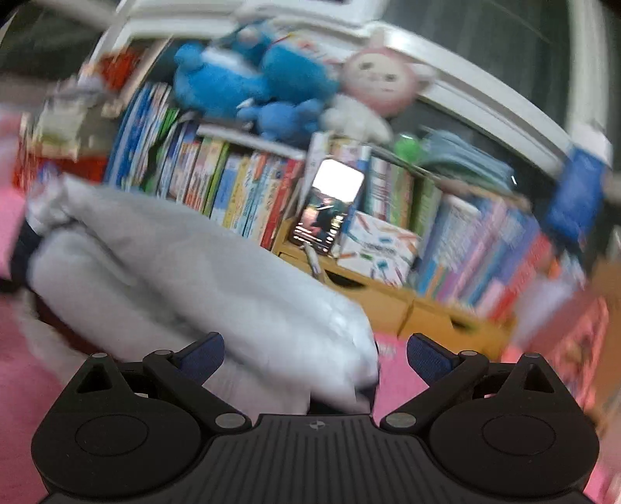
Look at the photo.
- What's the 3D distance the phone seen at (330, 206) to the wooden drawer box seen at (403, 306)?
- roughly 20.8cm
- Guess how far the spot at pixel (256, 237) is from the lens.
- roughly 48.3cm
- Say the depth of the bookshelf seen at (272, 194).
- roughly 46.8cm
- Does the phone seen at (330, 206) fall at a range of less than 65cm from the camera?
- yes
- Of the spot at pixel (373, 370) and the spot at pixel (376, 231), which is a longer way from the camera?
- the spot at pixel (376, 231)
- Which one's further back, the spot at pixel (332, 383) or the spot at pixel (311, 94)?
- the spot at pixel (311, 94)
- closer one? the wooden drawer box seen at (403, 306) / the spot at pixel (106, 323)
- the spot at pixel (106, 323)
